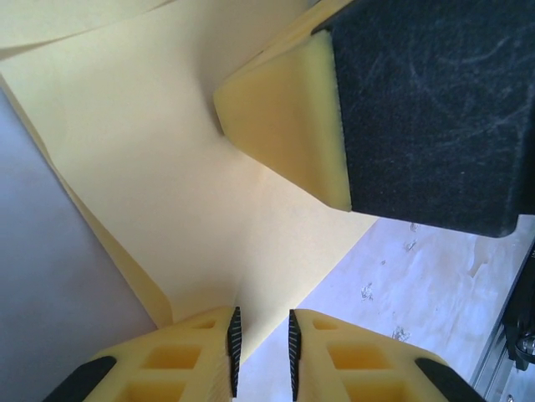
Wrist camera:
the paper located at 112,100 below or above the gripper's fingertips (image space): Above.
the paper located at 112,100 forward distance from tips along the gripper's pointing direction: 0.2 in.
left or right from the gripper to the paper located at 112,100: Left.
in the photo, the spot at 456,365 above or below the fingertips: Below.
